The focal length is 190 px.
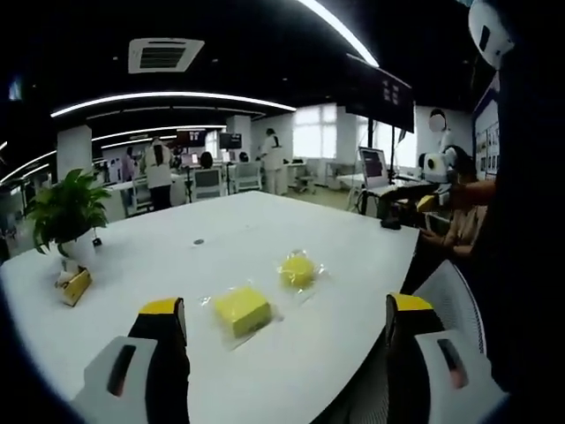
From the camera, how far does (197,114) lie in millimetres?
5492

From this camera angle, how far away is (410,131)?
0.925 m

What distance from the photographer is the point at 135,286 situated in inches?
13.12

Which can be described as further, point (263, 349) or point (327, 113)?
point (327, 113)

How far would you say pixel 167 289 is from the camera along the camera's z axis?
0.353 m

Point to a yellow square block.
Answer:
(242, 309)

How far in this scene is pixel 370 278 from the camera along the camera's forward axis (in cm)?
41.5

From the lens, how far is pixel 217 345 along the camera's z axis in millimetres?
238

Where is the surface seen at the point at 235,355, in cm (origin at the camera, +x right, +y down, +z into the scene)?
(-8.0, 22.7, 22.4)

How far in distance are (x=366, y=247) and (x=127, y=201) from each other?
331.5 centimetres

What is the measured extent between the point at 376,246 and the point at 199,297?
0.547m

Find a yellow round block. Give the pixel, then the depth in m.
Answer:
(297,269), 0.407 m

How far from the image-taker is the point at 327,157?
5.145 meters

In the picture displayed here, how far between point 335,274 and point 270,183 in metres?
3.568

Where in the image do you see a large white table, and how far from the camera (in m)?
[265, 229], 0.720 m

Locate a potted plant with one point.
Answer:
(66, 221)

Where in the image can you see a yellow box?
(76, 286)

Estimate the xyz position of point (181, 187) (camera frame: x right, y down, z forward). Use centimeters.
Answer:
(-177.2, -41.7, 280.7)

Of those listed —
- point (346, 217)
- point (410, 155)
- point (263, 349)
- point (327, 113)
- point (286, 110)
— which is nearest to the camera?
point (263, 349)

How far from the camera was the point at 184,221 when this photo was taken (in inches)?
30.94

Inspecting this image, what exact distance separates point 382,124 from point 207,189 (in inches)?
168.90
